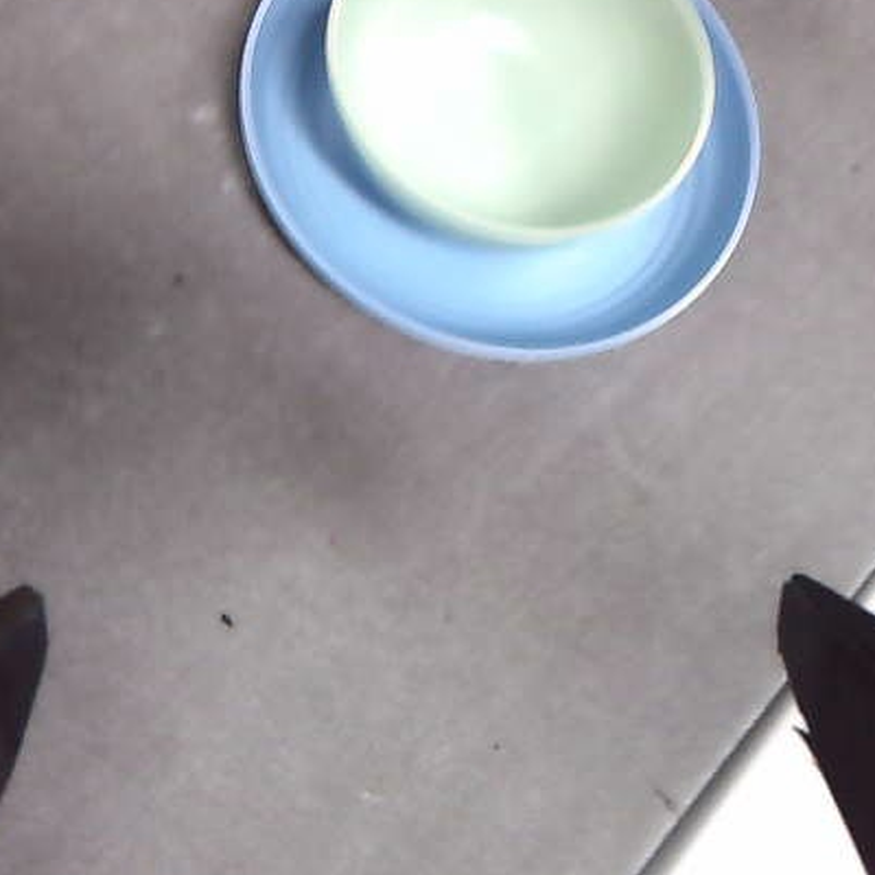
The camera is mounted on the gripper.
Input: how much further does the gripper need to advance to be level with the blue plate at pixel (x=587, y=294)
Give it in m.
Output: 0.260 metres
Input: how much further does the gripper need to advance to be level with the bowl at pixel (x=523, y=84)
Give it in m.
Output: 0.313 metres
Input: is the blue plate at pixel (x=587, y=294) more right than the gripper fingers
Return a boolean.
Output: True
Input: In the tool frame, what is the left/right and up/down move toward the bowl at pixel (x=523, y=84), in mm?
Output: 42 millimetres to the right, then 39 millimetres up
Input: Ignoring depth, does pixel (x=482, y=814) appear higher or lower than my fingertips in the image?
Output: Lower
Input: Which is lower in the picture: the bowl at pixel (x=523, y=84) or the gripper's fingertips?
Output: The gripper's fingertips
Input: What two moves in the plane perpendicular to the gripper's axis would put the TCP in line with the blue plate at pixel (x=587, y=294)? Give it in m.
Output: 0.064 metres to the right, then 0.034 metres down
